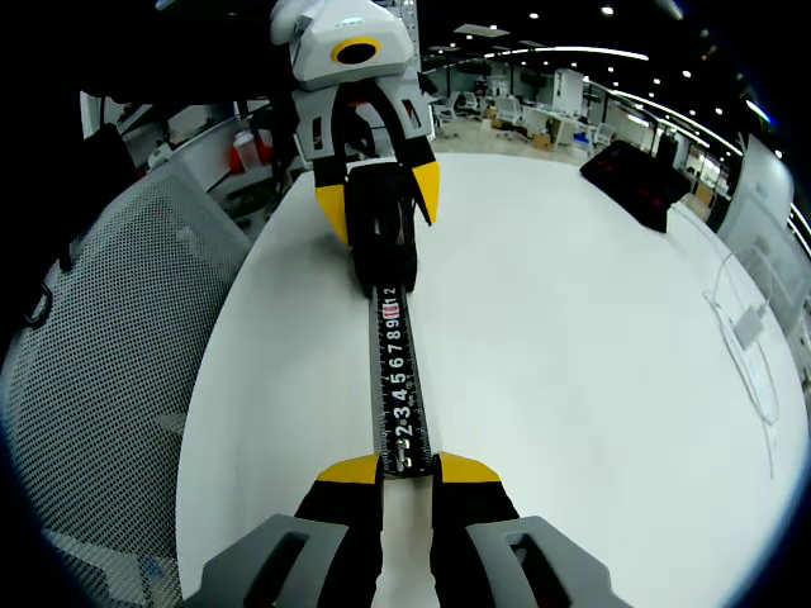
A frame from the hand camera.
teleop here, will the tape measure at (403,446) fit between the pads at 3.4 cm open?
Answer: Yes.
